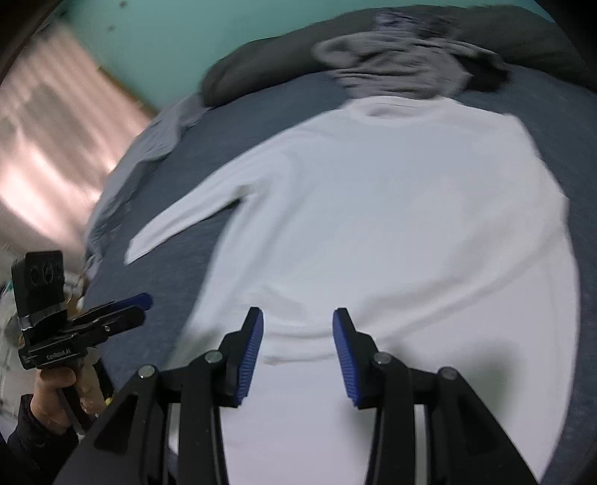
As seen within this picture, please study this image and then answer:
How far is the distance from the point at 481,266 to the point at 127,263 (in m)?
0.717

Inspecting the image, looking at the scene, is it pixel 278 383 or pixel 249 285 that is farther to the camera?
pixel 249 285

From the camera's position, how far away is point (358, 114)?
0.349 metres

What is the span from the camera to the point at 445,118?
0.851 feet

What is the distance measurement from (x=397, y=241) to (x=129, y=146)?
1.654 metres

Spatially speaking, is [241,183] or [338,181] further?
[241,183]

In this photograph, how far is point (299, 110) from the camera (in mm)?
477

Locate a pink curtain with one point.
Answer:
[49, 149]

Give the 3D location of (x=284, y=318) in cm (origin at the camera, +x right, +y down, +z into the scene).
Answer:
(-1.3, 6.4, 22.9)

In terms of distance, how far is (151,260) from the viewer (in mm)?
436

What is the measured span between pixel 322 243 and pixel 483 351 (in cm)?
19.8

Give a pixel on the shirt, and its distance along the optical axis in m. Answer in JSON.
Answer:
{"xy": [392, 224], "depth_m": 0.225}

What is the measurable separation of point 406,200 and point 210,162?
514mm

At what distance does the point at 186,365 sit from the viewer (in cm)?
25.1

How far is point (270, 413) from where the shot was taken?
0.179 m

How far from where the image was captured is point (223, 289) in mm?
287

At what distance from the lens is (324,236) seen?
0.842 feet

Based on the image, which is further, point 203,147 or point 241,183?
point 203,147

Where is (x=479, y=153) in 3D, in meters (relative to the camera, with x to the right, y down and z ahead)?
(0.239, -0.135, 0.207)
